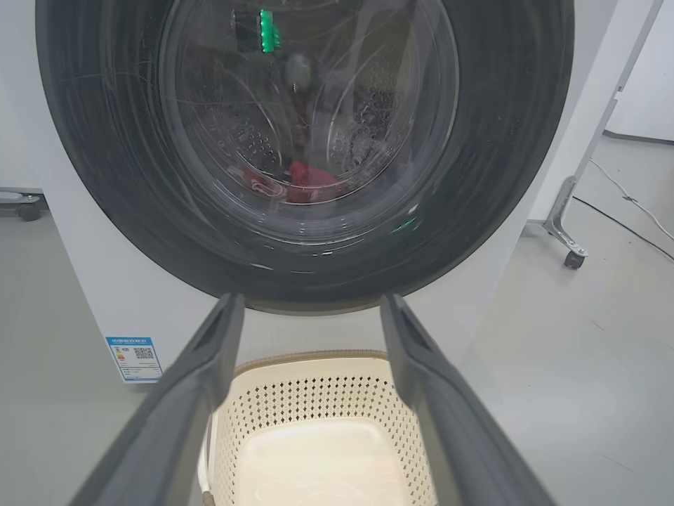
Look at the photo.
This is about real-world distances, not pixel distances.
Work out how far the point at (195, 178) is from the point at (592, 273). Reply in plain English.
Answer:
~109.6 centimeters
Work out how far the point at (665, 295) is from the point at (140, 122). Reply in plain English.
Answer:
~128.5 centimeters
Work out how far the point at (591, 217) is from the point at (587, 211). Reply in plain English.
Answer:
~5.3 centimeters
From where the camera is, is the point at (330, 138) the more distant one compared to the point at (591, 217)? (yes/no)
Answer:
No.
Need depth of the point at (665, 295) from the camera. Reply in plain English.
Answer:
Its depth is about 94.9 centimeters.
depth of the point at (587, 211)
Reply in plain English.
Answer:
Its depth is about 135.3 centimeters.
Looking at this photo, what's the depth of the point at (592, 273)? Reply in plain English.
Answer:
Roughly 99.9 centimeters from the viewpoint.
